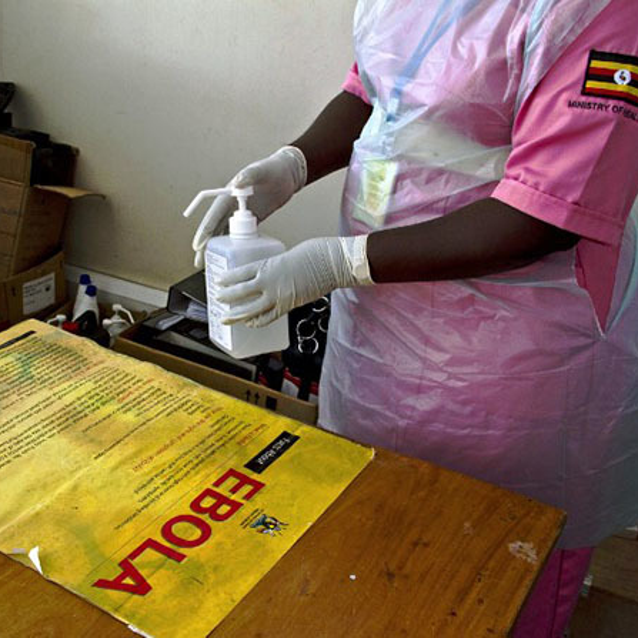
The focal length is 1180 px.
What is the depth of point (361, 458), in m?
1.32
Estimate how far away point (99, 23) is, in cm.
282.0
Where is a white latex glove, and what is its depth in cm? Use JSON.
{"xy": [293, 279], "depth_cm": 142.4}
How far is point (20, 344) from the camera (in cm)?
152.7
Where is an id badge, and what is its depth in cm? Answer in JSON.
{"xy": [376, 190], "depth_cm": 151.1}
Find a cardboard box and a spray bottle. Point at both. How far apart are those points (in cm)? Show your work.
Cardboard box: pixel (219, 380), depth ~ 225.8 cm
Spray bottle: pixel (236, 257), depth ~ 140.0 cm
Gap across the image ~ 19.2 cm
Depth gap = 225.8 - 140.0 = 85.8 cm
Straight-line distance = sqrt(gap across the image**2 + depth gap**2) = sqrt(19.2**2 + 85.8**2) = 87.9 cm
